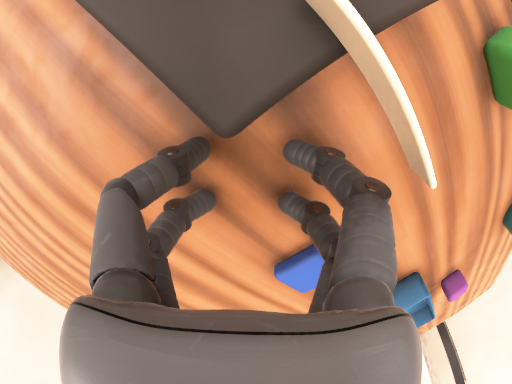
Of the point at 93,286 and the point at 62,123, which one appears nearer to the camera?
the point at 93,286

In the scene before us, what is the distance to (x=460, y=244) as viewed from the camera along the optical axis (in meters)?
0.21

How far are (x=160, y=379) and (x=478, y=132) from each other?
249mm

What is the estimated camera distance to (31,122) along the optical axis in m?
0.11

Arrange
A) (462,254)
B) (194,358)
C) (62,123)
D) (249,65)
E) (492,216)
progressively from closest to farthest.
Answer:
(194,358)
(249,65)
(62,123)
(492,216)
(462,254)

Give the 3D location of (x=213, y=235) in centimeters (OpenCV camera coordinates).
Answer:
(-3.5, 3.6, 17.5)

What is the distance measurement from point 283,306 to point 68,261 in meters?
0.31

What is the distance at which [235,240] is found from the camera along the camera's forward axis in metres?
0.18

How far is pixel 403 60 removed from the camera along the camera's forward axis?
3.76 inches

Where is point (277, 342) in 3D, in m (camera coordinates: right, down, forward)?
(0.003, 0.023, 0.028)

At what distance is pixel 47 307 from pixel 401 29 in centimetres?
154.8

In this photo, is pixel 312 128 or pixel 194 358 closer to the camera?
pixel 194 358

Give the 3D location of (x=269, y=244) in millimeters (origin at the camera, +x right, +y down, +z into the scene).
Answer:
(12, 45, 182)

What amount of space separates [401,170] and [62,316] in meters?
1.50

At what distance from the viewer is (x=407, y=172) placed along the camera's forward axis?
0.14 meters

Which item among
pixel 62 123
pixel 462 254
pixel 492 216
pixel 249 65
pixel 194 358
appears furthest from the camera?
pixel 462 254

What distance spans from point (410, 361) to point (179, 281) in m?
0.24

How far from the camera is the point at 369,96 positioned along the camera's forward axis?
0.11 m

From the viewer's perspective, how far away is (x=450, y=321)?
1225 mm

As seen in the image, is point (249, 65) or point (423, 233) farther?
point (423, 233)

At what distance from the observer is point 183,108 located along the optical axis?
0.12 m

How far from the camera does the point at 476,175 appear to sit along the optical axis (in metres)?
0.14

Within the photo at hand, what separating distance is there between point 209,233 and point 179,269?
0.225 ft
